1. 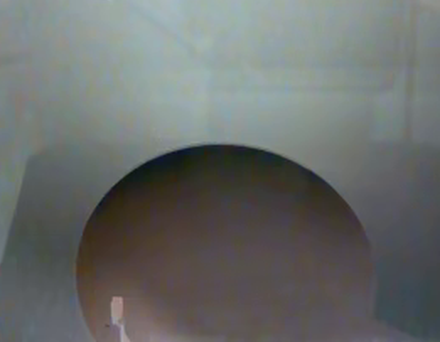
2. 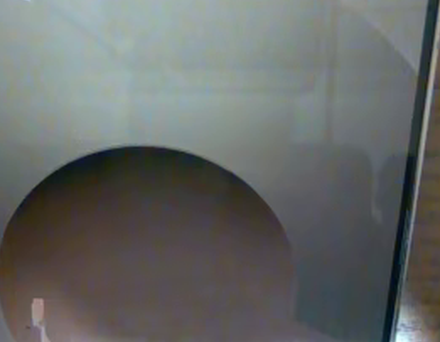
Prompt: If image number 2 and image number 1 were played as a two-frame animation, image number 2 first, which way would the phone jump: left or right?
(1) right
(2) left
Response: 1

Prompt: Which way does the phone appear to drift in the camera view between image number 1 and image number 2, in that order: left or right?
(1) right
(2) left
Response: 2

